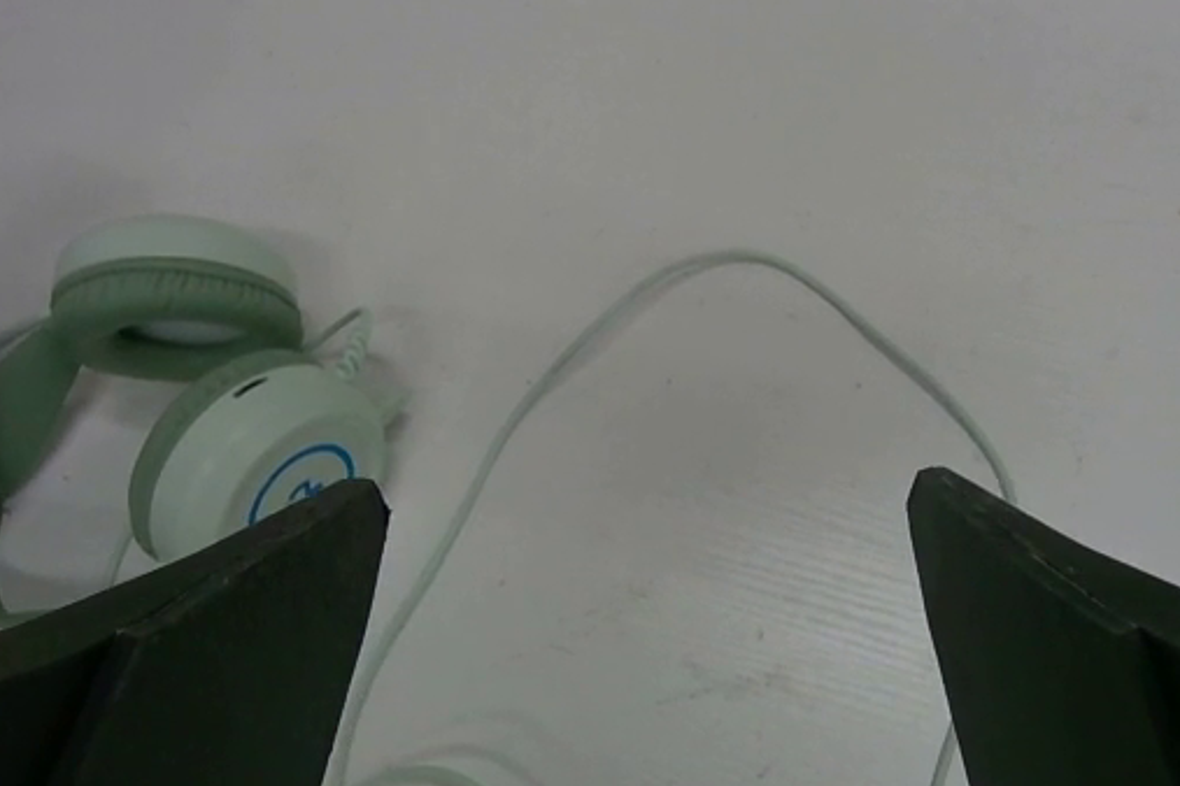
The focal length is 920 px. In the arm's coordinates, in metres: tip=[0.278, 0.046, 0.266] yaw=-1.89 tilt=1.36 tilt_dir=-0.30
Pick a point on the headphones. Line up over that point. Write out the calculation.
Headphones: pixel (185, 298)
Where the gripper would land: (728, 710)
Gap right in the picture ≈ -0.211 m
Gap up in the picture ≈ 0.150 m
Picture right, in the arm's axes = (cos(yaw), sin(yaw)) = (cos(-1.89), sin(-1.89)) = (-0.314, -0.949)
Picture up, in the arm's axes = (-sin(yaw), cos(yaw)) = (0.949, -0.314)
Move = gap right × picture right + gap up × picture up = -0.211 × (-0.314, -0.949) + 0.150 × (0.949, -0.314) = (0.209, 0.153) m
New position = tip + move = (0.278, 0.046) + (0.209, 0.153) = (0.487, 0.199) m
Distance to move = √(0.209² + 0.153²) = 0.259 m
Lined up before moving (within 0.02 m)? 0.259 ≥ 0.02, so no
